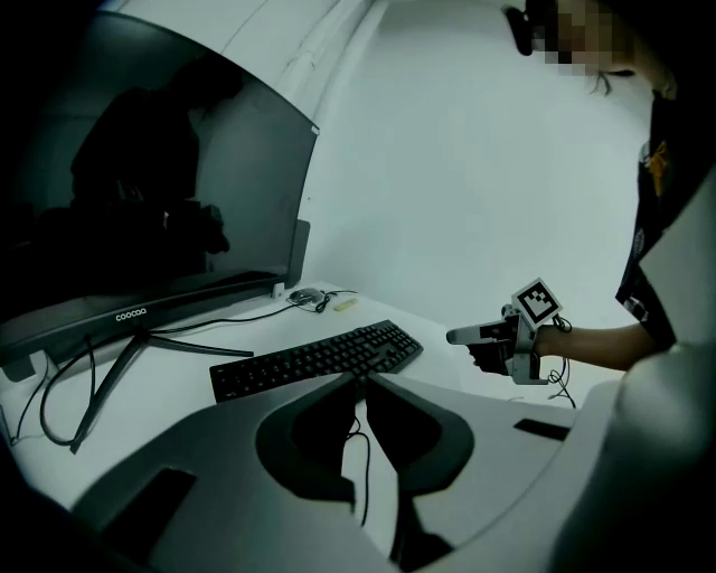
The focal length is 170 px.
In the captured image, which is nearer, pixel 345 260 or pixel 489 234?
pixel 489 234

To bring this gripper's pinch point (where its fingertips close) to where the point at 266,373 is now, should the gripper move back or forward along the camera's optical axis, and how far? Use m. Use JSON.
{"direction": "forward", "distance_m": 0.105}

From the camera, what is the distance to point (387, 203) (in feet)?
2.255

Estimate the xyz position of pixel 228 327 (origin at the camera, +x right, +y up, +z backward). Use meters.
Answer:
(-0.287, -0.085, -0.312)

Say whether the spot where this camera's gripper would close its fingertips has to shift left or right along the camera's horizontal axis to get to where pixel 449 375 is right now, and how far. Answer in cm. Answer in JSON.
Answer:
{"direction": "right", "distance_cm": 21.4}

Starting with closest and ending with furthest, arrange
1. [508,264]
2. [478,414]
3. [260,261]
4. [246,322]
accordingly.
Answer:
[478,414] → [260,261] → [246,322] → [508,264]

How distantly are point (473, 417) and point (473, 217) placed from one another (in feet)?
2.446

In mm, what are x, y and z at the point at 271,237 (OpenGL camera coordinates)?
(-176, 101, -307)

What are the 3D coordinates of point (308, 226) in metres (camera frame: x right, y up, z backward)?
(-0.178, 0.214, -0.552)

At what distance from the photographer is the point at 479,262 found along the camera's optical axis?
0.599 metres

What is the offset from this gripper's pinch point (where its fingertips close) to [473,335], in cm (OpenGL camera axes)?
(18.3, -2.5, -13.8)

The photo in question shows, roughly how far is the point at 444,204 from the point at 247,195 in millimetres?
678

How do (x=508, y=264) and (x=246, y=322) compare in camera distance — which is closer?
(x=246, y=322)

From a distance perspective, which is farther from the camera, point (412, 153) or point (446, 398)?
point (412, 153)

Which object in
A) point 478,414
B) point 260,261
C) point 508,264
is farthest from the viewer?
point 508,264

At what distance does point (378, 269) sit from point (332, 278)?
242mm

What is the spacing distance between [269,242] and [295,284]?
1.020 ft

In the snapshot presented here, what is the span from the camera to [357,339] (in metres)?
0.363

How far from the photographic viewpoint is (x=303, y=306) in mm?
509

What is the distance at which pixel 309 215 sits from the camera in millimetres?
589

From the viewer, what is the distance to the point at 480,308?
625 millimetres

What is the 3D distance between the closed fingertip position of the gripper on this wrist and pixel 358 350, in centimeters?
22.9

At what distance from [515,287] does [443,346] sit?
42.5cm

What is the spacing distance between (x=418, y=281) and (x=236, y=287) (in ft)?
2.109

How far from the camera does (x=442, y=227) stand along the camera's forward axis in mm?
628

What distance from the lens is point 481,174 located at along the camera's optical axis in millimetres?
525

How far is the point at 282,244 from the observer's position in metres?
0.339
